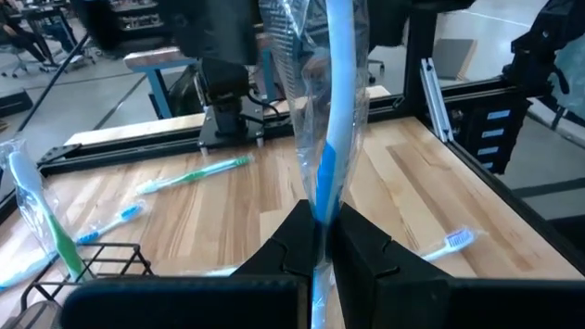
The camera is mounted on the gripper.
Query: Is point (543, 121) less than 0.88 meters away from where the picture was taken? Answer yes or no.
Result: no
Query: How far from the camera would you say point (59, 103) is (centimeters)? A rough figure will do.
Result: 337 centimeters
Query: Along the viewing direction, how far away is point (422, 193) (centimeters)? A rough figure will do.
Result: 41 centimeters
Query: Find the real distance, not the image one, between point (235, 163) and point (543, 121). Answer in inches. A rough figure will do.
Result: 94 inches
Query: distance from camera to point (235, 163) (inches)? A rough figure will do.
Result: 20 inches
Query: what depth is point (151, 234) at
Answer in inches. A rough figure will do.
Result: 16 inches
